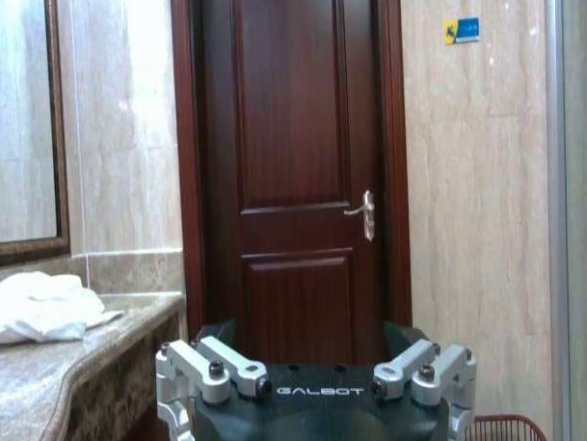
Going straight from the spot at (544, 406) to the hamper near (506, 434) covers 160 millimetres.
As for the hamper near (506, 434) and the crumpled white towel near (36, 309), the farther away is the hamper.
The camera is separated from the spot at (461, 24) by 1109 millimetres.
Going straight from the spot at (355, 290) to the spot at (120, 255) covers 870 millimetres.
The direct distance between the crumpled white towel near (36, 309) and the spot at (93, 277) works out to 425 millimetres.
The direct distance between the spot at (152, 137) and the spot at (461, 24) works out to 1146 millimetres.
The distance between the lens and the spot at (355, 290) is 1206 millimetres.
